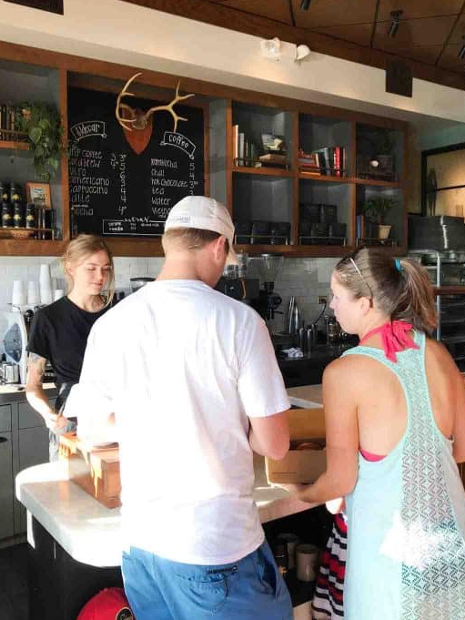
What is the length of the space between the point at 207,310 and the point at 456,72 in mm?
5384

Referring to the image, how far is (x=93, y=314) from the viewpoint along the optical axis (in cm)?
278

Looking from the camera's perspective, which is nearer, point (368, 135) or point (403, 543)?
point (403, 543)

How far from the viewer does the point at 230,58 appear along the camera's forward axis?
4.24 metres

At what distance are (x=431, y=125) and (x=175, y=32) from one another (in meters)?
3.02

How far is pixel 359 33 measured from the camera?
472cm

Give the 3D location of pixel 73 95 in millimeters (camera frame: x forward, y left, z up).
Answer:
(4114, 1088, 1468)

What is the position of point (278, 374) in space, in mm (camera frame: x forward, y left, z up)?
(1347, -102, -142)

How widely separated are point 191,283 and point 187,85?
3.38m

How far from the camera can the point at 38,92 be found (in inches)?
159

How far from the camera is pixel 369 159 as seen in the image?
18.4 feet

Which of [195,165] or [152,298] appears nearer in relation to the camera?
[152,298]

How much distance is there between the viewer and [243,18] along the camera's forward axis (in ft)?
14.1

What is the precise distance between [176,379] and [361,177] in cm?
459

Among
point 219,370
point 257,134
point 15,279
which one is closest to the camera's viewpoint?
point 219,370

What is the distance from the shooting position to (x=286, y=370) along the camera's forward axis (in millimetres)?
4642

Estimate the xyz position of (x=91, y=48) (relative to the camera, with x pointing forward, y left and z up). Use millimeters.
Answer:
(3722, 873, 1617)

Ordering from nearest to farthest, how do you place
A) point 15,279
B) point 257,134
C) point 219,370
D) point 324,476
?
1. point 219,370
2. point 324,476
3. point 15,279
4. point 257,134

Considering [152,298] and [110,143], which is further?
[110,143]

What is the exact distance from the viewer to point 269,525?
2399mm

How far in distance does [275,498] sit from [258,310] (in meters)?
3.19

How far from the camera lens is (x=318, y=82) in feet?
15.5

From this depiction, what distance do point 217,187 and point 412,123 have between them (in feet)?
7.52
